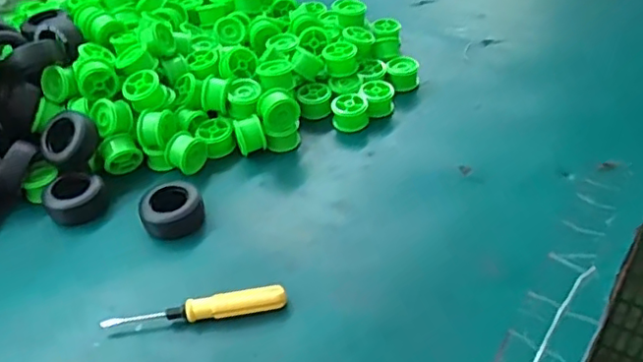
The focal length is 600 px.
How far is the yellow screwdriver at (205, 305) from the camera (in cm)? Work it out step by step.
Edges: (100, 326), (286, 295)
True size across the view ≈ 13.0 cm
Size in pixels = √((286 - 100)² + (326 - 295)²) = 189 px
Depth = focal length × true size / size in pixels = 600 × 13.0 / 189 = 41.3 cm
